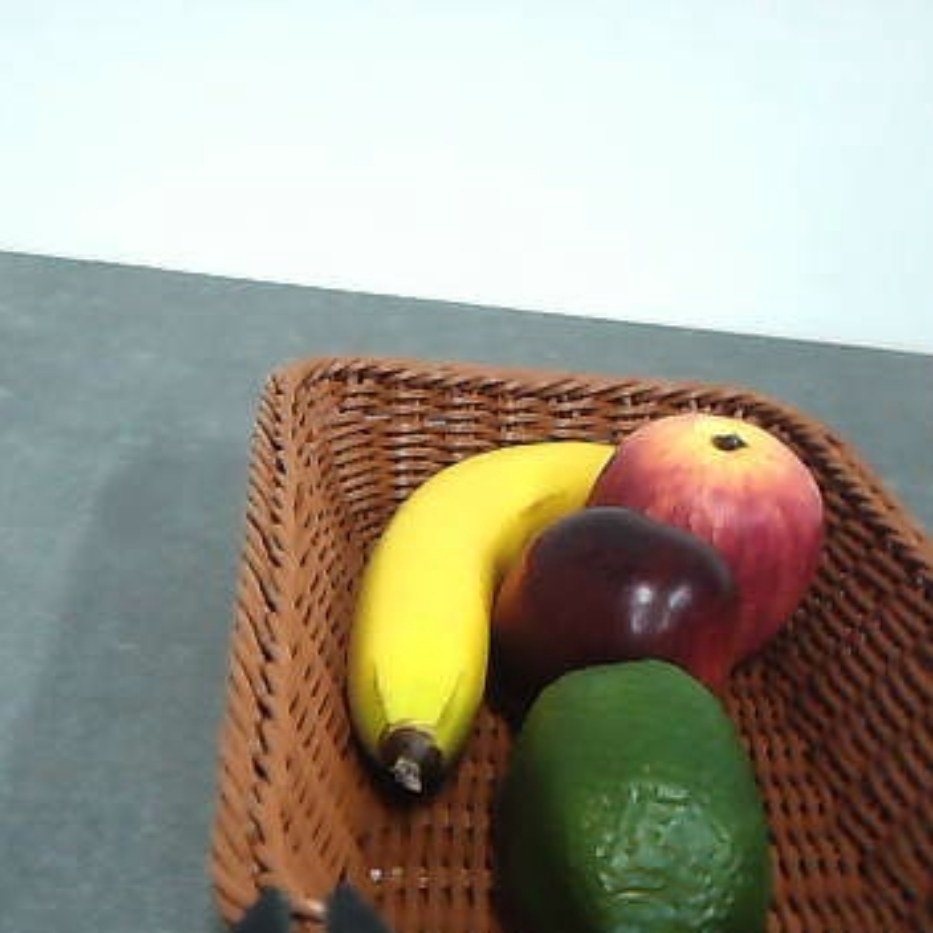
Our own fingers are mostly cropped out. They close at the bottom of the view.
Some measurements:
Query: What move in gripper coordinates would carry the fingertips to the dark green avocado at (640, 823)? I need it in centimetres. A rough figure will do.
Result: 6 centimetres right, 5 centimetres down and 11 centimetres forward
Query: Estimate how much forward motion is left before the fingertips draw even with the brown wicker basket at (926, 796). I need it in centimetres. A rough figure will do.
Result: 16 centimetres
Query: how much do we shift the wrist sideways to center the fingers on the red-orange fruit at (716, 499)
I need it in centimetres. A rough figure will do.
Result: 11 centimetres right
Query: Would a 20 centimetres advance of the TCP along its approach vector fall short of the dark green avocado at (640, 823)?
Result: no
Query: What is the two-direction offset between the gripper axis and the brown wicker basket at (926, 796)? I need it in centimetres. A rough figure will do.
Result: 15 centimetres right and 7 centimetres down
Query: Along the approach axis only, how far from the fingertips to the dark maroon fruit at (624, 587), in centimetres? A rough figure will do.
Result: 18 centimetres
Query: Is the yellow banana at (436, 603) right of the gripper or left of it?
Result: right
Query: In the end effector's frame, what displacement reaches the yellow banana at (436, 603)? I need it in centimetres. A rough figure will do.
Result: 3 centimetres right, 3 centimetres down and 20 centimetres forward
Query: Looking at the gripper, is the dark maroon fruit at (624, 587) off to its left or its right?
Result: right
